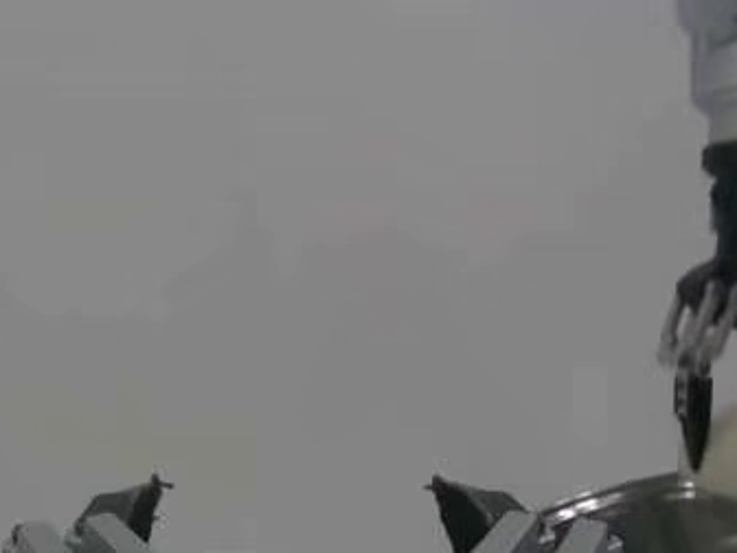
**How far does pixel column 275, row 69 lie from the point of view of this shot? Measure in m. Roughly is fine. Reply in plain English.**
From the lens, pixel column 275, row 69 is about 0.68 meters away.

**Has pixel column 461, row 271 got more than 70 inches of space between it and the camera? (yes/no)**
No.

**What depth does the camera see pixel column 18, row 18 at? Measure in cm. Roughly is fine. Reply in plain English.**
Along the camera's viewing axis, pixel column 18, row 18 is 63 centimeters out.

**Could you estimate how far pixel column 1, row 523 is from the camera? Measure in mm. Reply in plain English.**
The depth of pixel column 1, row 523 is 610 millimeters.

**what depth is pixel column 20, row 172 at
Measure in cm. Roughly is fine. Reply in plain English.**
The camera sees pixel column 20, row 172 at a depth of 63 centimeters.

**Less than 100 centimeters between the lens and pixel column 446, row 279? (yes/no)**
Yes.

